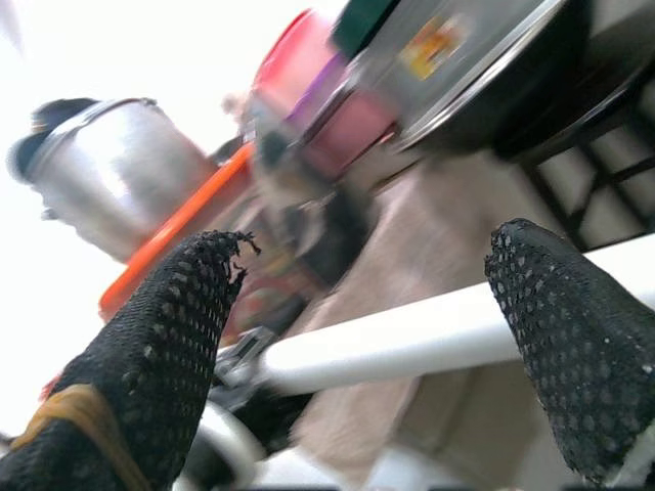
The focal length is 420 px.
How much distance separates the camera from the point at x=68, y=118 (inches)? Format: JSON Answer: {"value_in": 29}
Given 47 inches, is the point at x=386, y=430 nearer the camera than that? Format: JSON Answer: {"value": true}
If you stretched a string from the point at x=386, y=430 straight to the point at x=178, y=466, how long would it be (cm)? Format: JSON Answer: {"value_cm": 72}
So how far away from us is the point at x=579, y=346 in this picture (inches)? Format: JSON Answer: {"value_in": 3}
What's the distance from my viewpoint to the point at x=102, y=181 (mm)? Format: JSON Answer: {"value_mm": 700}
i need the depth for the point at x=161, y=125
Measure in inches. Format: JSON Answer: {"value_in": 31}
